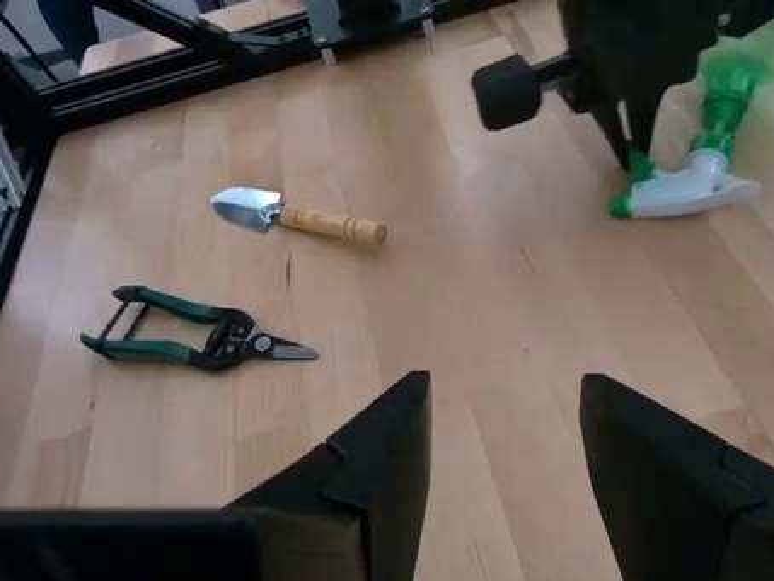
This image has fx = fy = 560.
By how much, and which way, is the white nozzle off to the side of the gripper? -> right 0.145m
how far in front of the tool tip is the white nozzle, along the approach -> 0.271m
